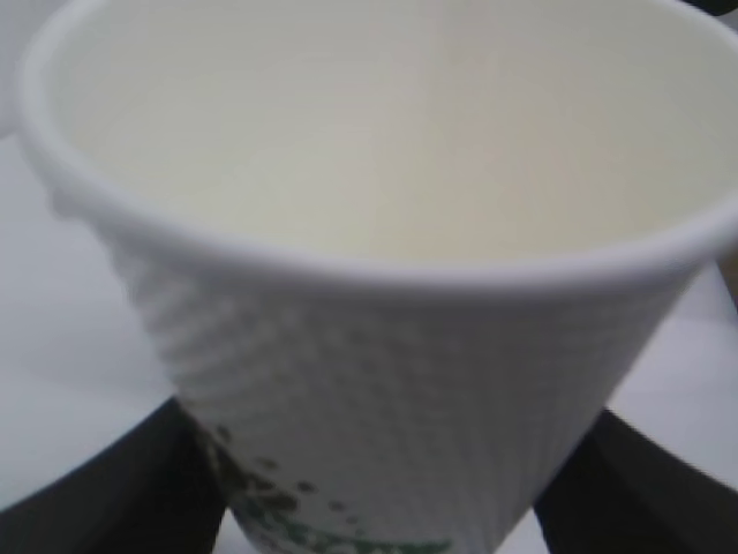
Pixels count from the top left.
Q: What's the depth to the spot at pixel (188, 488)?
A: 9.0 cm from the camera.
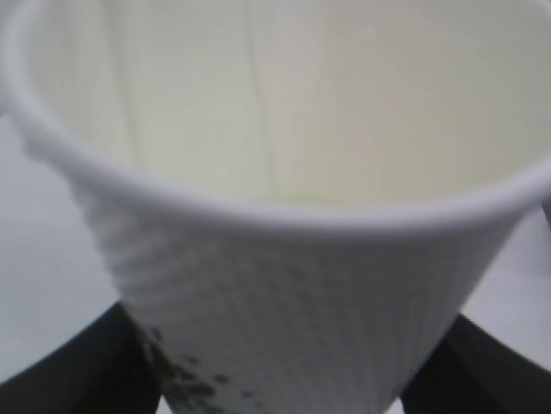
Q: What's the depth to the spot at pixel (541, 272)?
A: 34.5 cm from the camera.
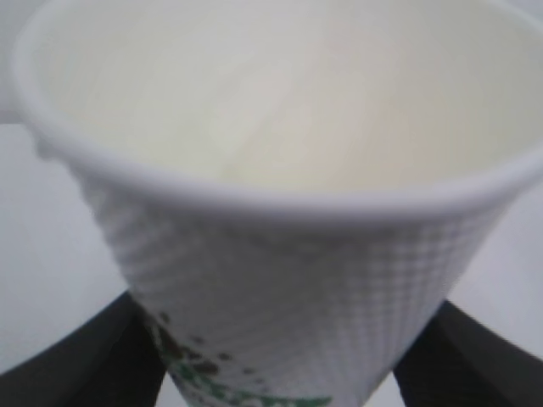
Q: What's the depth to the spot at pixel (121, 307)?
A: 9.4 cm from the camera.
